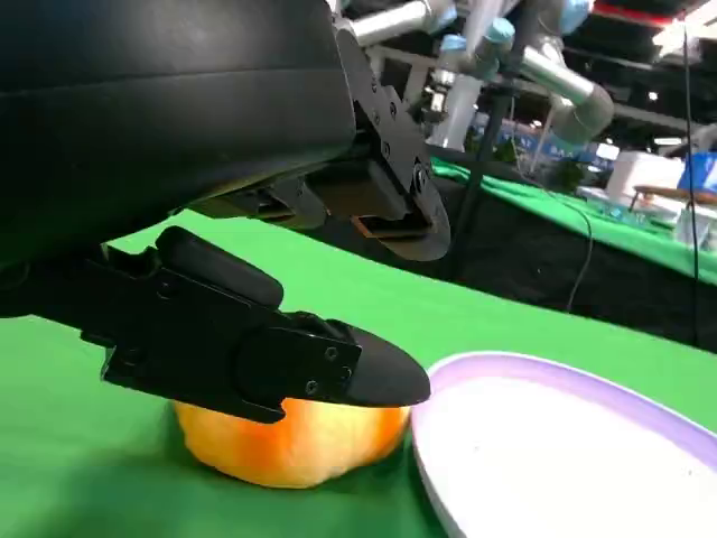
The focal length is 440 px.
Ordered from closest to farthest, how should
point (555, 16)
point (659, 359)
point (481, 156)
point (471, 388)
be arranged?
1. point (471, 388)
2. point (659, 359)
3. point (481, 156)
4. point (555, 16)

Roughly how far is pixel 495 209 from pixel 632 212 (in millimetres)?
520

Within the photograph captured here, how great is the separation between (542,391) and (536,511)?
0.101 m

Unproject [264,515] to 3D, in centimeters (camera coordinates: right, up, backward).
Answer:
(-3.4, -8.4, -15.0)

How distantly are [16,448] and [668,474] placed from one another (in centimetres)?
29.3

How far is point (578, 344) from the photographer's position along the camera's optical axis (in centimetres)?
39.9

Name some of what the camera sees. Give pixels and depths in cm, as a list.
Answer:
- plate [582,387]: 27.4 cm
- orange bread [294,438]: 15.1 cm

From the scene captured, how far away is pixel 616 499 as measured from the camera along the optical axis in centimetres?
20.0

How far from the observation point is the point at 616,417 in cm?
26.2

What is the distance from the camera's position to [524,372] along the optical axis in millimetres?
273

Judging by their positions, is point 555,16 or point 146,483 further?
point 555,16

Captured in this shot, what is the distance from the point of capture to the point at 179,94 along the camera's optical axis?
58 millimetres

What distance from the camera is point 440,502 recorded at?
5.74 inches

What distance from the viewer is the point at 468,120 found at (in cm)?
160.6

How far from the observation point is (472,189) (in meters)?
0.767

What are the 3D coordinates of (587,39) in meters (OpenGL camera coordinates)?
(2.647, 2.754, -5.182)

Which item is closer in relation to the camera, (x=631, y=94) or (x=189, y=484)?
(x=189, y=484)

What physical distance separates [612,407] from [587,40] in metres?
6.200
